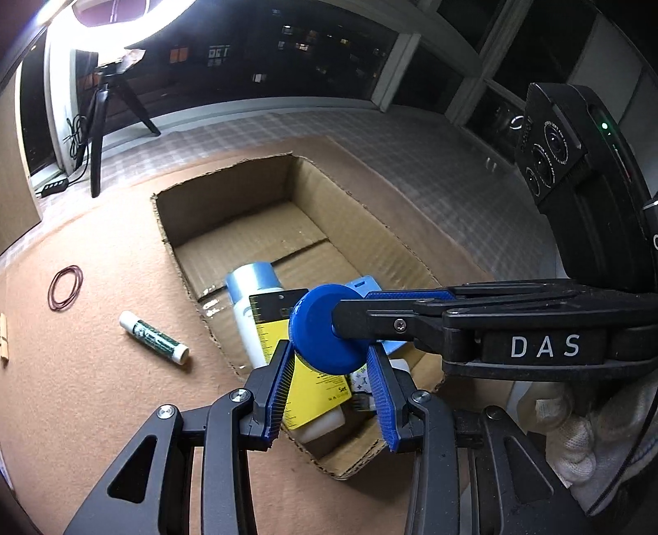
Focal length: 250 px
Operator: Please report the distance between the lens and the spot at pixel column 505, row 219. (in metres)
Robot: That's 0.529 m.
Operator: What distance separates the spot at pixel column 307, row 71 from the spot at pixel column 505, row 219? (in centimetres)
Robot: Around 64.0 cm.
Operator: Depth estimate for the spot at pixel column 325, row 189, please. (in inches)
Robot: About 10.1 in.
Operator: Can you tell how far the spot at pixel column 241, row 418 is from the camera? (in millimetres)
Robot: Around 71 mm.
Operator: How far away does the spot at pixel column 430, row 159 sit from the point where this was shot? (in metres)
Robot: About 0.573 m.
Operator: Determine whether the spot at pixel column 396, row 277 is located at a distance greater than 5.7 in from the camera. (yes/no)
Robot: yes
